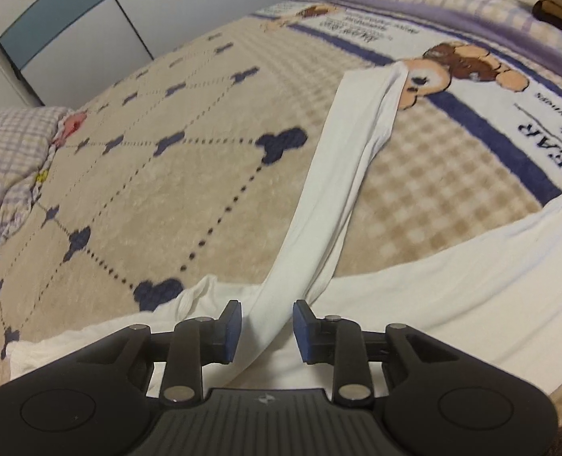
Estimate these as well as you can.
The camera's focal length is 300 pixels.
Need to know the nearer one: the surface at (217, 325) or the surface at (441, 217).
surface at (217, 325)
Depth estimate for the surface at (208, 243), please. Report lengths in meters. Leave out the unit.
0.264
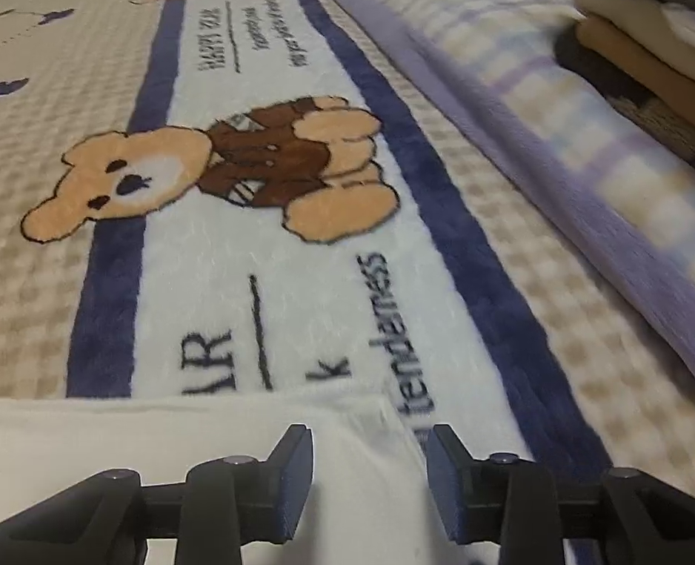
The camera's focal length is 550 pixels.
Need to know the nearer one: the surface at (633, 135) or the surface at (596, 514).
surface at (596, 514)
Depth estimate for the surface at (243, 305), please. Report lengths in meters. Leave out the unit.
0.253
